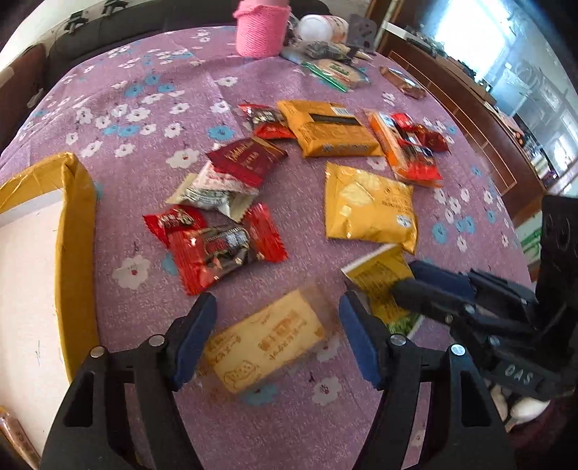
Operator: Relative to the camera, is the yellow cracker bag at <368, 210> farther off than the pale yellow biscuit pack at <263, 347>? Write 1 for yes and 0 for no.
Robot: 1
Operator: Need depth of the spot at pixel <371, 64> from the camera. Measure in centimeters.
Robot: 37.1 centimeters
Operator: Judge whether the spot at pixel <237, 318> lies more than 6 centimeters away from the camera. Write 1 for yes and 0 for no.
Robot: 1
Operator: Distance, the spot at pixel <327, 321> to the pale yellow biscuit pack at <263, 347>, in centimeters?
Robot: 4.5 centimeters
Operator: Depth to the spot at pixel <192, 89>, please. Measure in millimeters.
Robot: 200 millimeters
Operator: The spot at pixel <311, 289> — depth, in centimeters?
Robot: 13.8 centimeters
